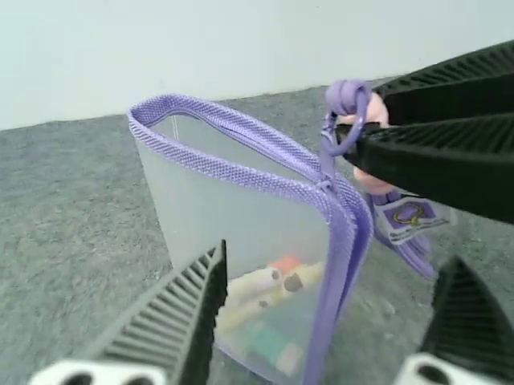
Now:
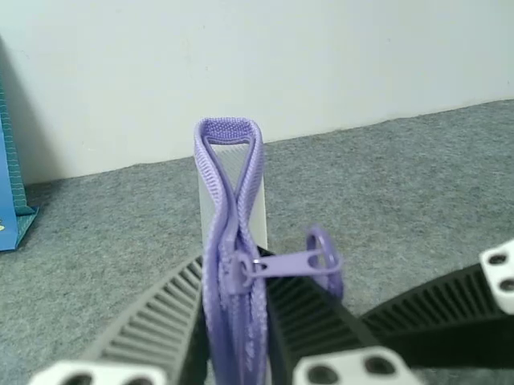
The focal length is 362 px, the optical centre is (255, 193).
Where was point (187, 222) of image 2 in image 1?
[111, 188]
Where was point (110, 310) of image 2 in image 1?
[29, 283]
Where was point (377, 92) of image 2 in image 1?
[304, 58]
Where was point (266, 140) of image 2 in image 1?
[193, 101]
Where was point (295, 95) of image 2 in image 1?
[223, 56]
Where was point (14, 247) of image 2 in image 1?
out of view
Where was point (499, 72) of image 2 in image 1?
[413, 46]
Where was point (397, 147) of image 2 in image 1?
[320, 116]
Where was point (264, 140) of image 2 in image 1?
[192, 101]
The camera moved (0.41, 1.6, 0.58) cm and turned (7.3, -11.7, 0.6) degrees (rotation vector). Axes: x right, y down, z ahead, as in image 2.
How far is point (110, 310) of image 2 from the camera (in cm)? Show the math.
Match in image 1: (29, 283)
Lens distortion: small
Corrected for the turn = (29, 283) rotated by (-7.3, 11.7, -0.6) degrees = (116, 324)
Parallax in y = 324 - 310 = 14 px
Pixels from centre = 324 - 193 = 131 px
Depth = (focal length × move down - pixels from centre × move ahead) / parallax = (362 × 1.6 - 131 × 0.58) / 14 = (579.2 - 75.98) / 14 = 503.22 / 14 = 35.9 cm
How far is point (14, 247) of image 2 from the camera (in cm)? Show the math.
Match in image 1: out of view, so can't triangulate
Estimated depth ≈ 42.3 cm
